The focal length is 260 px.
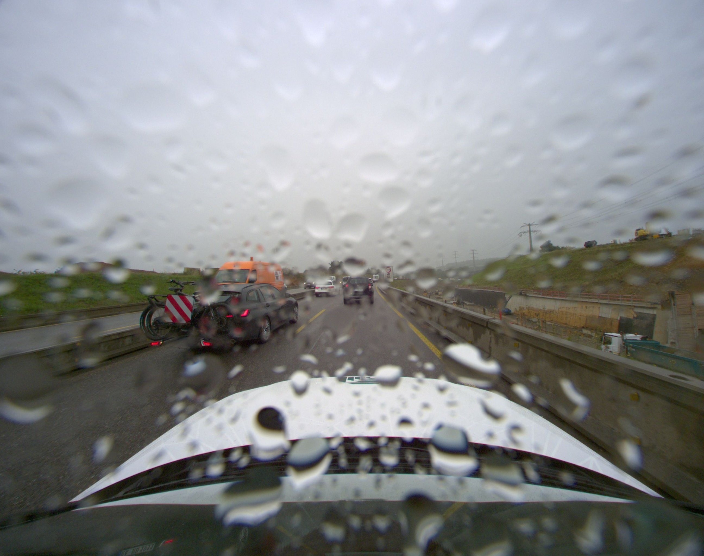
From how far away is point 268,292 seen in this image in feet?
23.4

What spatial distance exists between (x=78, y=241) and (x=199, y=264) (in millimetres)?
1607

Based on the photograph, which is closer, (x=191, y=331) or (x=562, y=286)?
(x=191, y=331)

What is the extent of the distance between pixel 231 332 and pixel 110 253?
7.40ft

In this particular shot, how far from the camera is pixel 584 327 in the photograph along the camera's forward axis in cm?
4464

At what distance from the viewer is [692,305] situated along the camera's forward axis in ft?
108

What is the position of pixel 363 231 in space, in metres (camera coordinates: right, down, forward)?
(0.89, -5.71, 34.23)

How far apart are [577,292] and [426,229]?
34.6m

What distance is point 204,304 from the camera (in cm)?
478

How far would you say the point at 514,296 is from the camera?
7238cm

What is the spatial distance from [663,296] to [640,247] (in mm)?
21407

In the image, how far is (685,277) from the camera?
1425 inches

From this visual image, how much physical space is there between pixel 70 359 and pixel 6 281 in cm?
2030

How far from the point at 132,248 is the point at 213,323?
178 cm

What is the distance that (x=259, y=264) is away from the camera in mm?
14924

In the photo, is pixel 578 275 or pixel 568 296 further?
pixel 578 275

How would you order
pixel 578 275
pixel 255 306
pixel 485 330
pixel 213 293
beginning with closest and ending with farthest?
pixel 485 330 → pixel 213 293 → pixel 255 306 → pixel 578 275

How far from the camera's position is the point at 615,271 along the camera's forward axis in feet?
160

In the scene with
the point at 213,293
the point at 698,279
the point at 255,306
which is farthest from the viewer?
the point at 698,279

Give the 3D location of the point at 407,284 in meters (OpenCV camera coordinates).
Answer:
(6.51, 1.09, 34.12)

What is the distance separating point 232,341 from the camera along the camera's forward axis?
201 inches

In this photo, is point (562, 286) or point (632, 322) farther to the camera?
point (562, 286)

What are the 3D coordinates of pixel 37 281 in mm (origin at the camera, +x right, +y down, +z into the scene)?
(-21540, 340, 17738)
